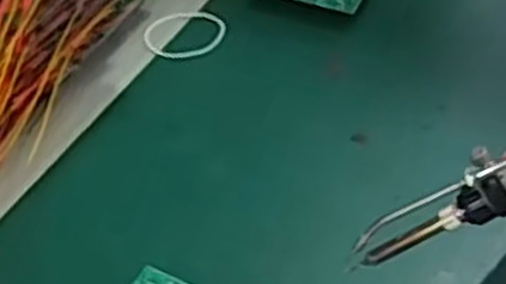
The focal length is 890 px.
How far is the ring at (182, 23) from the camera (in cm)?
59.8
